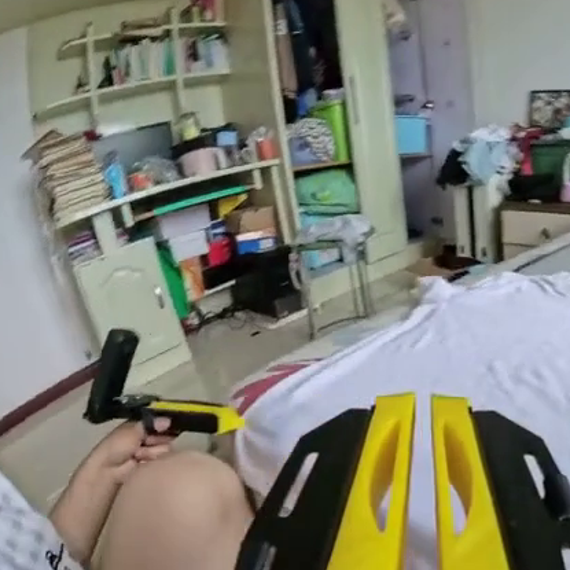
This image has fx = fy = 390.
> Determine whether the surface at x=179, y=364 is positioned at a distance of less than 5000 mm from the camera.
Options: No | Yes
Yes
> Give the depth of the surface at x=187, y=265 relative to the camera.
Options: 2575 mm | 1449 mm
2575 mm
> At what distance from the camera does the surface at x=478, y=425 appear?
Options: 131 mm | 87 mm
87 mm
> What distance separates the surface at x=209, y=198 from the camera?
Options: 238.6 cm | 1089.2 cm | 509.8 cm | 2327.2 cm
238.6 cm
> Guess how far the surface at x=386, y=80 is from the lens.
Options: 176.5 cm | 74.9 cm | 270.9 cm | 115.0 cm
270.9 cm
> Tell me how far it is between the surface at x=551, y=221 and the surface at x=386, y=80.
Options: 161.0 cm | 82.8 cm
161.0 cm
